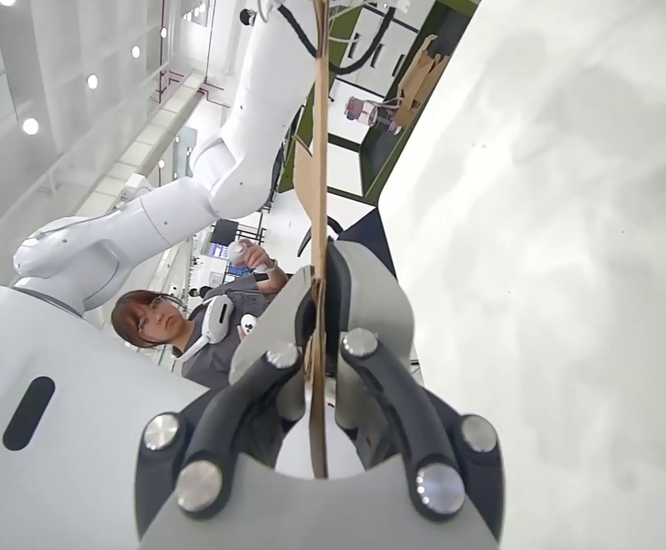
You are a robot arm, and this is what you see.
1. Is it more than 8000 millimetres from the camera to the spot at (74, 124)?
no
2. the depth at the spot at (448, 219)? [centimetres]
45.3
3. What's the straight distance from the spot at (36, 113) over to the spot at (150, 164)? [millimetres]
1841
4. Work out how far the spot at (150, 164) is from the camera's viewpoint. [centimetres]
563.9
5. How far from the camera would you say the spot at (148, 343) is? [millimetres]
980
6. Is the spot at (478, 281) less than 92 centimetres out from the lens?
yes
